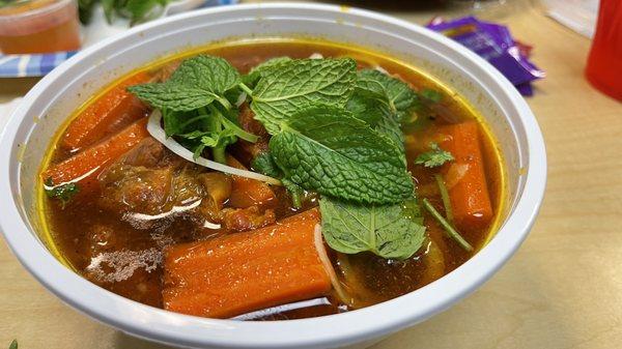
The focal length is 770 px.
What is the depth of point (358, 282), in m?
0.251
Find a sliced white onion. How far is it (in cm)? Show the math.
Position in the image: (199, 160)
Endpoints: (147, 127), (280, 184)
Apparent size = sqrt((280 - 147)^2 + (184 - 127)^2) = 145 px
Actual size: about 5.3 cm
Distance = focal length * actual size / apparent size = 770 * 5.3 / 145 = 28.1 cm
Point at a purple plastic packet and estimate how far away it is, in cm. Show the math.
Position in the image: (492, 49)
Endpoints: (433, 21), (539, 78)
Apparent size = sqrt((539 - 433)^2 + (78 - 21)^2) = 120 px
Actual size: about 6.3 cm
Distance = focal length * actual size / apparent size = 770 * 6.3 / 120 = 40.4 cm
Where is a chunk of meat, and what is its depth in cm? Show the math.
Position in the image: (149, 181)
Endpoints: (101, 184), (197, 178)
Apparent size = sqrt((197 - 101)^2 + (184 - 178)^2) = 96 px
Actual size: about 3.5 cm
Distance = focal length * actual size / apparent size = 770 * 3.5 / 96 = 28.1 cm
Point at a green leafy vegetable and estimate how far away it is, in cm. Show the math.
Position in the image: (340, 157)
Endpoints: (279, 133), (412, 185)
Apparent size = sqrt((412 - 279)^2 + (185 - 133)^2) = 143 px
Actual size: about 4.8 cm
Distance = focal length * actual size / apparent size = 770 * 4.8 / 143 = 25.8 cm
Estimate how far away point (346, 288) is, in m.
0.248
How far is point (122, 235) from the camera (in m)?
0.265
